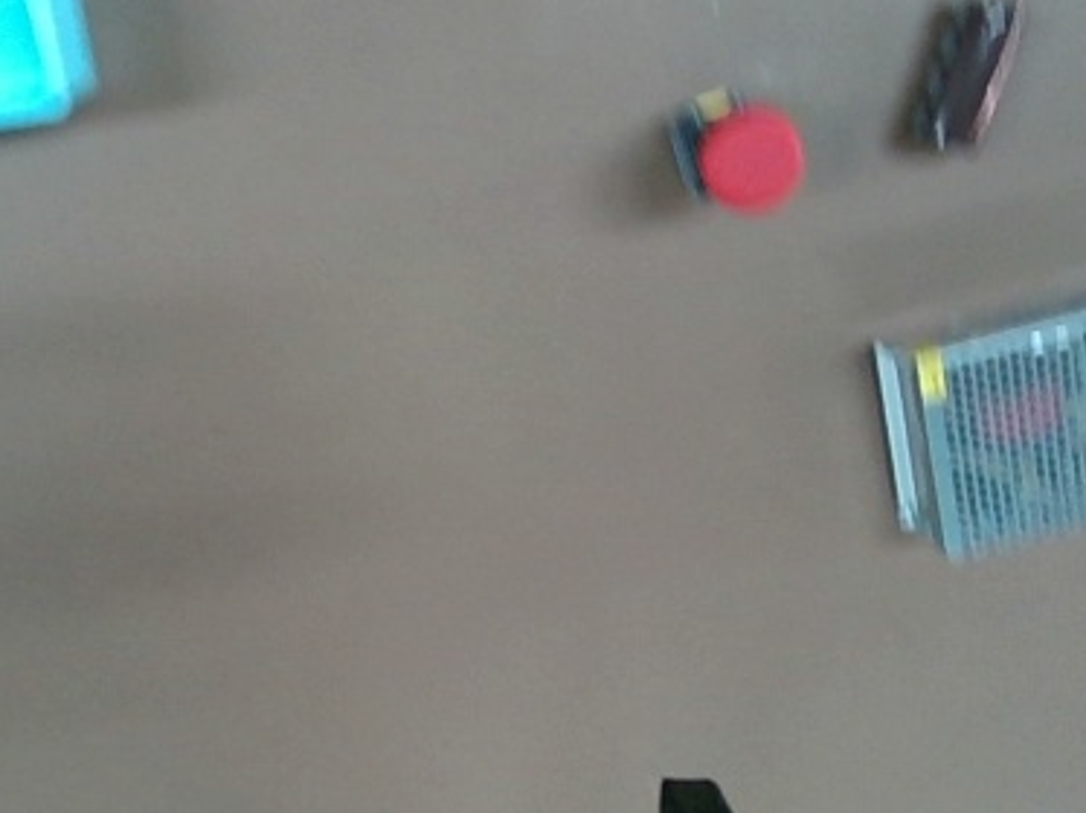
I need the width of the red button near (753, 161).
A) 8.2 cm
B) 3.9 cm
B
